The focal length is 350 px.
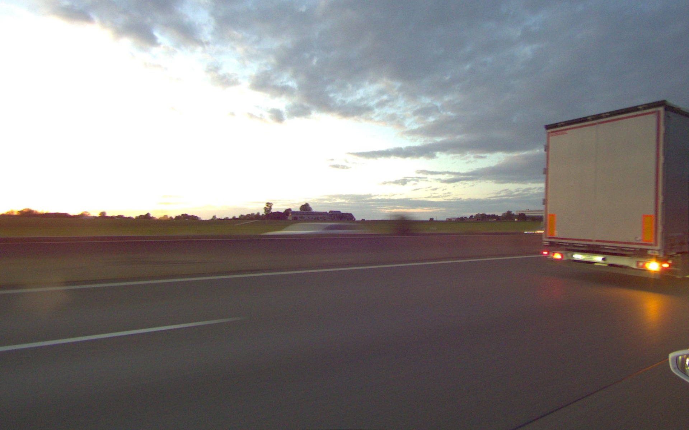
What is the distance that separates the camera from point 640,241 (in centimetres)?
703

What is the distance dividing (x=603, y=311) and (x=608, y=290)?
4.54ft

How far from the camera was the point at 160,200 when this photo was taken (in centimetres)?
2714

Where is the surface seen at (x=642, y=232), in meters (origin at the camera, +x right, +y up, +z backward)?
(5.65, -0.27, -6.77)

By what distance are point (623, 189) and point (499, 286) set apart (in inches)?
119

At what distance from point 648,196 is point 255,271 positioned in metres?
8.99

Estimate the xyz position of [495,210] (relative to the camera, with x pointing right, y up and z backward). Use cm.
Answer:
(377, 19, -900)

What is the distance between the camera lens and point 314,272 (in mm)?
9398

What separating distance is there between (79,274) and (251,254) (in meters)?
3.75

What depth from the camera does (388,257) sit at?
11780 mm

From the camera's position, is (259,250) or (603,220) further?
(259,250)

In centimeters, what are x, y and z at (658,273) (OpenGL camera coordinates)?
(673, -117, -763)

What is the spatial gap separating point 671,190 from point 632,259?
2.14m

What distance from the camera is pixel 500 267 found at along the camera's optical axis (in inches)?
432

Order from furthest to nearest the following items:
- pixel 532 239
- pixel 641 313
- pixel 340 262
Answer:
1. pixel 340 262
2. pixel 532 239
3. pixel 641 313

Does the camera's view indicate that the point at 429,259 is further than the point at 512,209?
Yes

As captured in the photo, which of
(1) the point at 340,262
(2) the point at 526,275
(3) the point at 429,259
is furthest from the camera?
(3) the point at 429,259

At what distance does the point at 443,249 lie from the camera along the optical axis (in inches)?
522

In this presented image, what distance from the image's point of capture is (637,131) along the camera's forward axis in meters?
6.87

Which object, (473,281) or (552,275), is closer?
(473,281)

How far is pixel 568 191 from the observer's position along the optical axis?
769 cm

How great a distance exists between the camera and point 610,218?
7015mm

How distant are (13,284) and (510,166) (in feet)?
35.9
